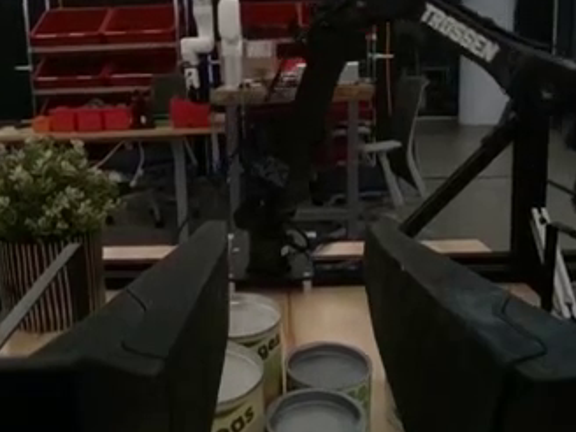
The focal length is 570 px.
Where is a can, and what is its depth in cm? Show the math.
Pixel: (316, 420)
Opposite edges: (267, 428), (364, 428)
Apparent size = 364 − 267 = 97 px
Real size ≈ 6.5 cm
Distance from the camera = focal length × real size ÷ apparent size = 570 × 6.5 ÷ 97 = 38.2 cm
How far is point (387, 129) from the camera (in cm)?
327.5
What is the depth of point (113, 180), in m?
0.756
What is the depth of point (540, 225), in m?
0.755
